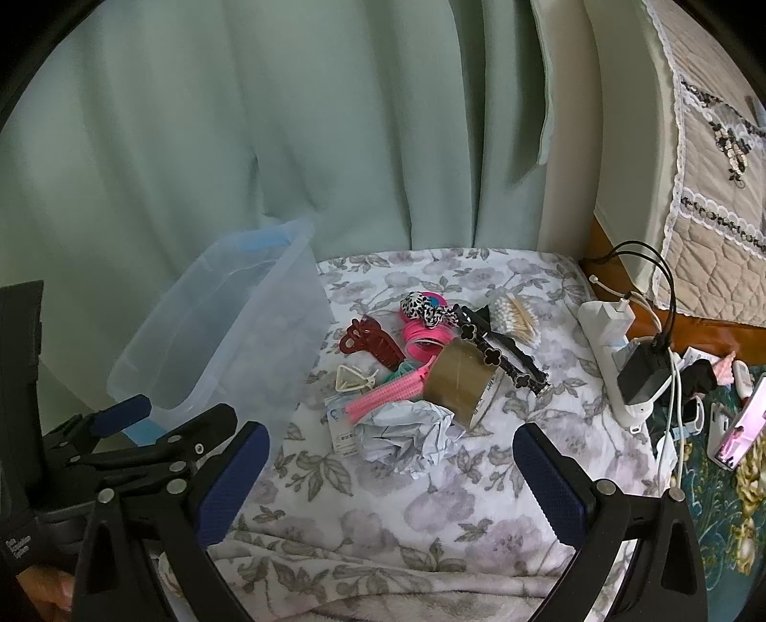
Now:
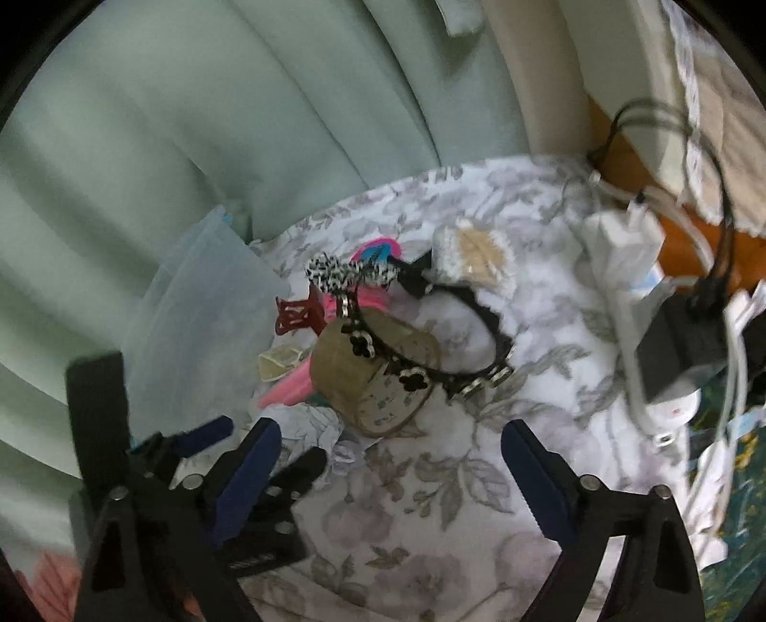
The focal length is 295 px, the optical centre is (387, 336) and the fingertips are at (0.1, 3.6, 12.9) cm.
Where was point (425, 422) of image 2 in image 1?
[490, 424]
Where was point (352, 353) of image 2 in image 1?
[476, 364]
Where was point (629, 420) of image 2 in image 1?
[614, 420]
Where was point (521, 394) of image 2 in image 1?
[550, 406]
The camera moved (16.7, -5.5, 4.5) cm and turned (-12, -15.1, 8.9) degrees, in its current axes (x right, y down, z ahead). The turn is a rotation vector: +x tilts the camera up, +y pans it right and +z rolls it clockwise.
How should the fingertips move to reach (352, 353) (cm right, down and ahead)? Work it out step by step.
Match in image 1: (476, 364)
Lens distortion: small
Corrected for the turn = (476, 364) rotated by (12, 15.1, -8.9) degrees = (570, 279)
Shift in x = 570 - 352 = 218 px
Pixels from centre = 570 - 387 = 183 px
Depth = (focal length × move right - pixels from centre × move ahead) / shift = (295 × 16.7 - 183 × 4.5) / 218 = (4926.5 - 823.5) / 218 = 4103 / 218 = 18.8 cm
Right of the camera = (x - centre x) × depth / focal length = (352 - 387) × 18.8 / 295 = -2.2 cm
Down from the camera = (y - centre y) × depth / focal length = (353 - 336) × 18.8 / 295 = 1.1 cm
Offset = (right, down, depth) - fingertips = (-2.2, 1.1, 18.8) - (0.1, 3.6, 12.9) = (-2.3, -2.5, 5.9) cm
Would closing now pinch that exact spot? no
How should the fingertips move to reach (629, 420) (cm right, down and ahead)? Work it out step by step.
Match in image 1: (614, 420)
Lens distortion: too large to triangulate
Depth ≈ 14.6 cm
Right of the camera ≈ 16.7 cm
Down from the camera ≈ 5.8 cm
Offset = (right, down, depth) - fingertips = (16.7, 5.8, 14.6) - (0.1, 3.6, 12.9) = (16.6, 2.2, 1.7) cm
Would closing now pinch that exact spot? no
